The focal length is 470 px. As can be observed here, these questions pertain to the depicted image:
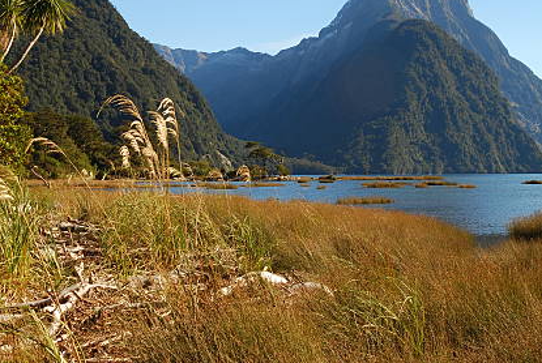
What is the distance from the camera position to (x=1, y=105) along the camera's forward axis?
10418mm

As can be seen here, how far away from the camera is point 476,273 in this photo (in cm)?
519

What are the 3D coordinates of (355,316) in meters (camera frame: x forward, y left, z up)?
(3.92, -0.67, -1.07)

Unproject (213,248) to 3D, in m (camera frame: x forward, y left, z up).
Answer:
(6.32, 0.77, -0.89)

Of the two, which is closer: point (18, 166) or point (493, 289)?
point (493, 289)

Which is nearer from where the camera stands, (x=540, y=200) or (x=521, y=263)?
(x=521, y=263)

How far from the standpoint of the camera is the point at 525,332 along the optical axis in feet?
11.5

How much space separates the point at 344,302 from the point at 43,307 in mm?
2543

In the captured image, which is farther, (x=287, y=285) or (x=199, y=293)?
(x=287, y=285)

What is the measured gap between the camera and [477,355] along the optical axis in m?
3.18

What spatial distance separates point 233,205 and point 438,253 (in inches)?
199

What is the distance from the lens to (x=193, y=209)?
730cm

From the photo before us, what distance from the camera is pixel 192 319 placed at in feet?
11.1

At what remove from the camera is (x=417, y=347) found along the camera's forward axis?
11.0 feet

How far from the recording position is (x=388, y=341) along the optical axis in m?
3.49

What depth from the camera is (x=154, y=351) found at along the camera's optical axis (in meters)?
3.03

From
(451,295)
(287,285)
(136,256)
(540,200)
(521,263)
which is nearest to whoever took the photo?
(451,295)

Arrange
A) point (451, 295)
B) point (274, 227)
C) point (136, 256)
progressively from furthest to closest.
point (274, 227) → point (136, 256) → point (451, 295)

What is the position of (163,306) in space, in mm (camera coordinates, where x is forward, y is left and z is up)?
(4272, 967, -1114)

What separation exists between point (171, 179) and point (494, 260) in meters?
5.14

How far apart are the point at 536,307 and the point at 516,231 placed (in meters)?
15.5

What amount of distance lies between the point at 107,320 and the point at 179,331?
1.23m

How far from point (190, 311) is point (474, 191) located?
2347 inches
